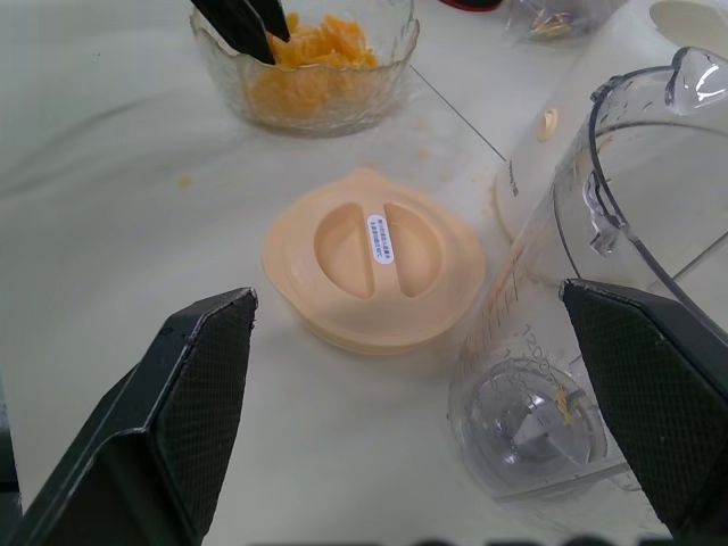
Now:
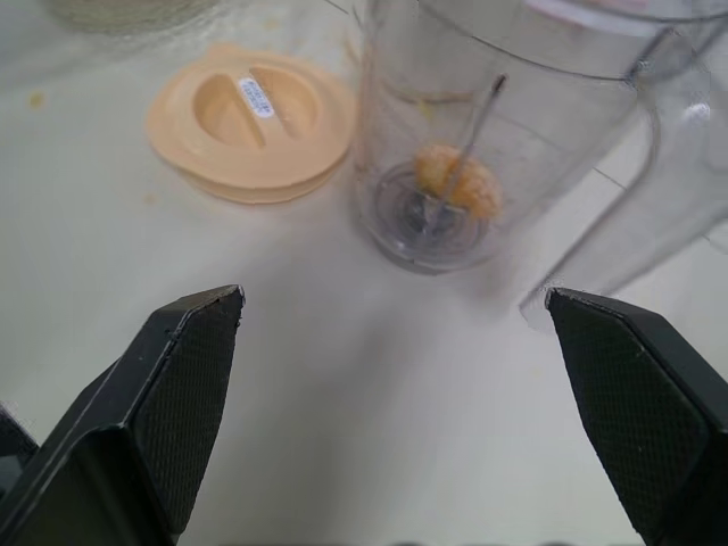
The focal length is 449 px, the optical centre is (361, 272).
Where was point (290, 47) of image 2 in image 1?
[434, 183]
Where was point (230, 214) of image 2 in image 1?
[313, 355]
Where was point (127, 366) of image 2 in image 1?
on the gripper
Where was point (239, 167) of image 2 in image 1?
[338, 312]
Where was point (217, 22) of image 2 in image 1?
[371, 141]
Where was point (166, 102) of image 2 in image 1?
[292, 220]
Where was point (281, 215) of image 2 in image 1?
[365, 373]
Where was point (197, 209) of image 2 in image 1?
[283, 339]
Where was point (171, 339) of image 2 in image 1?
on the gripper
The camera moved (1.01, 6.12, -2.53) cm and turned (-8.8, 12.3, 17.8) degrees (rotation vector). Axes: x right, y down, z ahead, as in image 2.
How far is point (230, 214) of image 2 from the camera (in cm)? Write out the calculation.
Match in image 1: (313, 355)
Lens distortion: small
Without the rotation = (313, 355) rotated by (8.8, -12.3, -17.8) degrees = (233, 314)
Parallax in y = 314 - 214 = 100 px
Pixels from centre = 314 - 272 = 42 px
Depth = (focal length × move down - pixels from centre × move ahead) / parallax = (449 × 6.12 - 42 × (-2.53)) / 100 = (2747.88 - (-106.26)) / 100 = 2854.14 / 100 = 28.5 cm
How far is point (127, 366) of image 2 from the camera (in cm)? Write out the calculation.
Match in image 1: it moves with the camera, so can't triangulate
Estimated depth ≈ 6.4 cm
